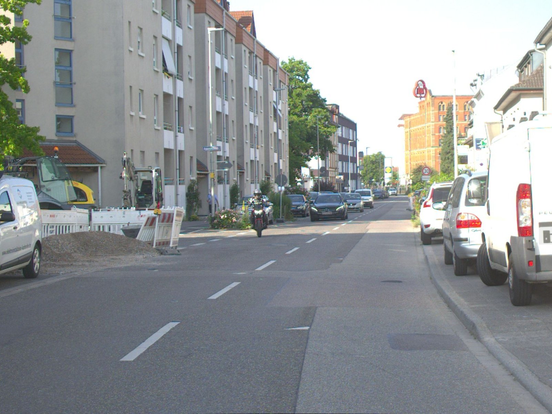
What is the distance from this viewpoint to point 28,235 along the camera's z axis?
764 inches

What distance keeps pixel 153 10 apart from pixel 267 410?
154ft

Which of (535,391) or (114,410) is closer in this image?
(114,410)

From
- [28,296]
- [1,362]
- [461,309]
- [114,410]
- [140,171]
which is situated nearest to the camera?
[114,410]

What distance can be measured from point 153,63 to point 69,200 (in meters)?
19.1

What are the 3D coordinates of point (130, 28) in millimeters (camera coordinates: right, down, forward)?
(-6150, -7517, 50192)

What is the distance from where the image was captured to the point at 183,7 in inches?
2387

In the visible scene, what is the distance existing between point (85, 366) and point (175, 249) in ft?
59.5

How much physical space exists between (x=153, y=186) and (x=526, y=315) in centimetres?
3499

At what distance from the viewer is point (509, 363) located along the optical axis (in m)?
10.7

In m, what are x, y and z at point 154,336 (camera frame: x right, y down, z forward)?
(-1.24, 1.32, 12.14)

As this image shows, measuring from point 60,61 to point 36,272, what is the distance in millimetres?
29855

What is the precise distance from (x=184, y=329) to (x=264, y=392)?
3.98m

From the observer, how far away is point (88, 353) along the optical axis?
35.6 ft

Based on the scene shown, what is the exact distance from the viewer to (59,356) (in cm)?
1076

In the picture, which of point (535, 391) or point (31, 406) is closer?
point (31, 406)

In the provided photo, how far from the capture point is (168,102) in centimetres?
5709

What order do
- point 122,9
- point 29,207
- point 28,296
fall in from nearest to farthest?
point 28,296 < point 29,207 < point 122,9

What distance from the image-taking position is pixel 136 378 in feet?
30.6

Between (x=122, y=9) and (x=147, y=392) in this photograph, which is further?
(x=122, y=9)

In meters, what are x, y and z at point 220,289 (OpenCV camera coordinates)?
(-0.83, 1.24, 17.84)

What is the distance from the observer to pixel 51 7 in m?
49.0

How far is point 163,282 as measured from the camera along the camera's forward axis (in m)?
19.3
